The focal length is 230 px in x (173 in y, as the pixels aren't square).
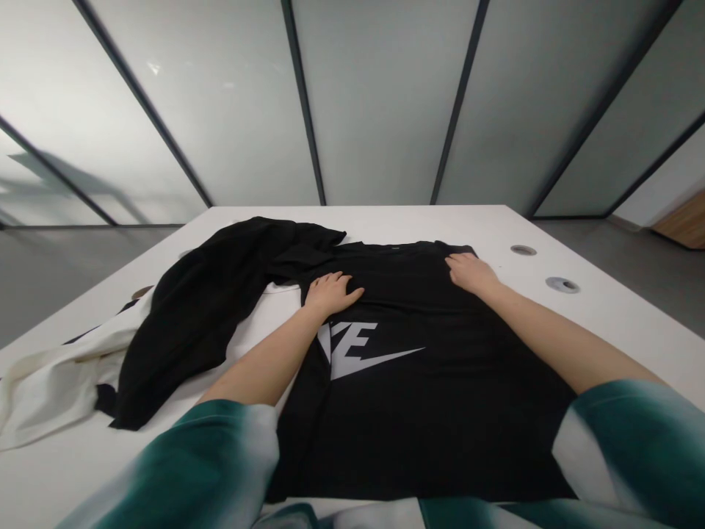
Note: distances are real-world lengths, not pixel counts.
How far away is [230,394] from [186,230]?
72.9 cm

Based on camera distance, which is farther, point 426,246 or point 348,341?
point 426,246

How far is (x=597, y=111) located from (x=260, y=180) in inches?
98.14

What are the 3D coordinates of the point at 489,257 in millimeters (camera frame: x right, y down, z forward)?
(373, -27, 591)

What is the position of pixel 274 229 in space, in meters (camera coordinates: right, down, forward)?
(-0.227, -0.137, 0.701)

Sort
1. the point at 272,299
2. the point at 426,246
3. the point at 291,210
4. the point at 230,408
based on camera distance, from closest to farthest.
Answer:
the point at 230,408 < the point at 272,299 < the point at 426,246 < the point at 291,210

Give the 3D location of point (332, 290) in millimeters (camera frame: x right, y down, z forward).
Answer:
(-37, 69, 458)

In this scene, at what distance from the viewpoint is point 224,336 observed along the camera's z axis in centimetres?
40.3

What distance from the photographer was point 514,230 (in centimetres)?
71.2

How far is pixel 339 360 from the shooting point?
37.1 centimetres

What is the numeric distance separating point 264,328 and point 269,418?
0.662ft

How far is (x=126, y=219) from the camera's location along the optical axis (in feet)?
8.709

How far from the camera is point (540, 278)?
51.5cm

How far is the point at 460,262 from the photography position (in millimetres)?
465

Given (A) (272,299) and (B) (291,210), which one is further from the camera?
(B) (291,210)

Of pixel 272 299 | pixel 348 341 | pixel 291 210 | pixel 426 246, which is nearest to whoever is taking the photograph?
pixel 348 341

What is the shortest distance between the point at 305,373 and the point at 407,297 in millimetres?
253

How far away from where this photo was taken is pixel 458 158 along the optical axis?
177.8cm

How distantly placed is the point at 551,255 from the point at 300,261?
2.272ft

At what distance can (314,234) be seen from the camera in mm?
705

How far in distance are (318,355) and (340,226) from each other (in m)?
0.525

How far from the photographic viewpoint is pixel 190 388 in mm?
347
